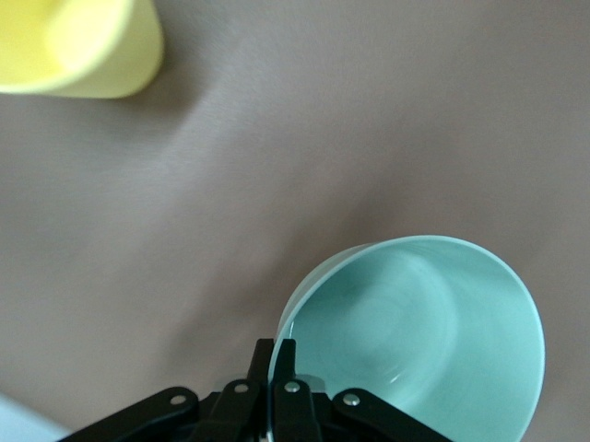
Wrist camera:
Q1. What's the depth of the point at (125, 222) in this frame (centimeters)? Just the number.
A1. 19.4

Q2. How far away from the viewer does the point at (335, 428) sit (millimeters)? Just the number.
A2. 107

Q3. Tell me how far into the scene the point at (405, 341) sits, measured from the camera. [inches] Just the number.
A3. 8.3

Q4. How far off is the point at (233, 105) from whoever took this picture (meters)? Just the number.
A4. 0.189

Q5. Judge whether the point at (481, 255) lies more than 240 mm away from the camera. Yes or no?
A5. no

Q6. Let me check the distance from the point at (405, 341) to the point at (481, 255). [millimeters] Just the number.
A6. 81

